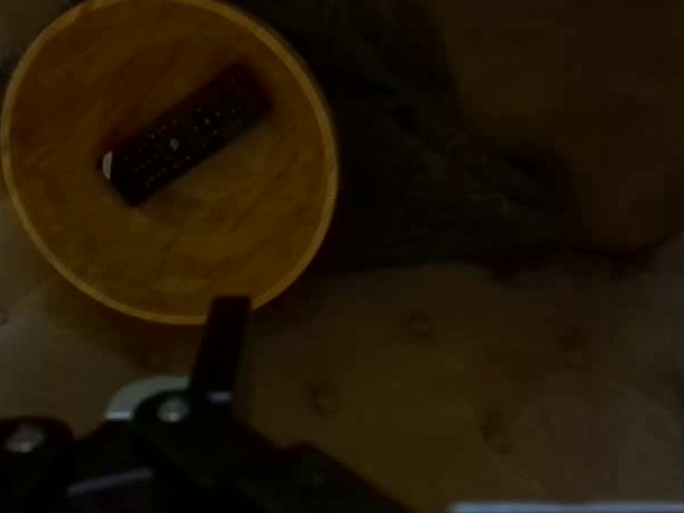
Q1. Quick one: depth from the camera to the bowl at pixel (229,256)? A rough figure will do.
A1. 76 cm.

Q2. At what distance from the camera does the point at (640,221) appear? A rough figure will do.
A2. 86 cm.

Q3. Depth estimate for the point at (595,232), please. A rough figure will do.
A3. 87 cm.

